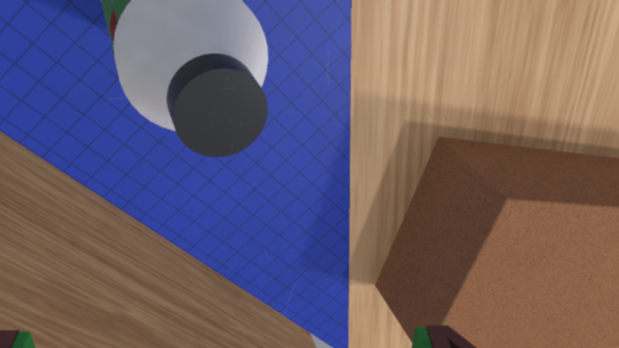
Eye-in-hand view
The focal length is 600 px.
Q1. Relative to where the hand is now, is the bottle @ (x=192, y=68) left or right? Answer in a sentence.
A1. To line up with the bottle @ (x=192, y=68), the gripper must shift left.

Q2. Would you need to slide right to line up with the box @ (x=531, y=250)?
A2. Yes

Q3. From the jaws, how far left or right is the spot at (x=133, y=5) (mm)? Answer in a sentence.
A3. The sideways correction needed to align the end effector with the spot at (x=133, y=5) is 38 millimetres to the left.

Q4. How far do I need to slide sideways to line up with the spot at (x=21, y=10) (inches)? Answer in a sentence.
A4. The lateral move that lines the hand up with the spot at (x=21, y=10) is 4.3 inches to the left.

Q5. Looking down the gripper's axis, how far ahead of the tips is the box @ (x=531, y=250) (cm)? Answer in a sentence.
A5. Along where the gripper points, the separation between its tips and the box @ (x=531, y=250) is 20.4 centimetres.

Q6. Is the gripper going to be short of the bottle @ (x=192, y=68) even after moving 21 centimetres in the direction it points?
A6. No

